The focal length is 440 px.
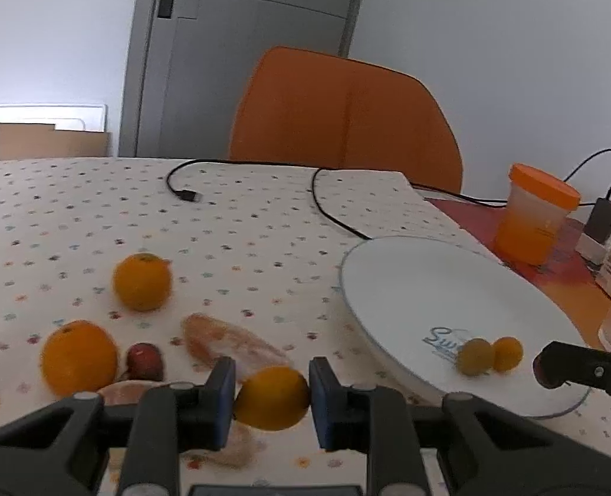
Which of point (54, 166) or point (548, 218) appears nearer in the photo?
point (54, 166)

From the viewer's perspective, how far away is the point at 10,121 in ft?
4.371

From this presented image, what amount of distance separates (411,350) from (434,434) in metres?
0.208

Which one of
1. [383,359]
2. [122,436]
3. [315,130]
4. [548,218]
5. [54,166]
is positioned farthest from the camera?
[315,130]

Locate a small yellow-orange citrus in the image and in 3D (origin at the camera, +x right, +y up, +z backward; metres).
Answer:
(272, 399), at (-0.010, -0.046, -0.128)

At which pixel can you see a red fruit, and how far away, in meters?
(145, 362), 0.207 meters

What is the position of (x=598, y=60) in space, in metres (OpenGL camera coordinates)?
(0.676, 0.430, -0.770)

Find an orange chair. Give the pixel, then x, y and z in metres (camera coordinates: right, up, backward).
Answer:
[345, 118], at (0.078, 0.248, -0.813)

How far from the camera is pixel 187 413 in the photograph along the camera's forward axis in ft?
0.320

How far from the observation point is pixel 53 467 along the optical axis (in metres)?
0.058

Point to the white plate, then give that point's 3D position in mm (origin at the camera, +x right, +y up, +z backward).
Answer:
(410,277), at (87, -24, -358)

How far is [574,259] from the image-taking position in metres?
0.588

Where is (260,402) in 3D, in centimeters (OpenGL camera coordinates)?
(-1.3, -4.7, -12.8)

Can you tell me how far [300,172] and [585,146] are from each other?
0.716 metres

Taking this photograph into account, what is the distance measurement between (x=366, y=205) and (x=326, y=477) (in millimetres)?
366

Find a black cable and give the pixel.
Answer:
(319, 207)

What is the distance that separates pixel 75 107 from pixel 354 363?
5.202 ft

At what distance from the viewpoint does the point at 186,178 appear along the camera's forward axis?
47.8 cm

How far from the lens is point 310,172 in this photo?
586mm

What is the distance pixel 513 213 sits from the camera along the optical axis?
51.4 cm

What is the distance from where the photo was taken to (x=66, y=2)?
4.039 feet

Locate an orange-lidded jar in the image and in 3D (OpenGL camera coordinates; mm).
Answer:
[536,213], at (286, 44, -487)

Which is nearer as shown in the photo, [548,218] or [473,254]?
[473,254]
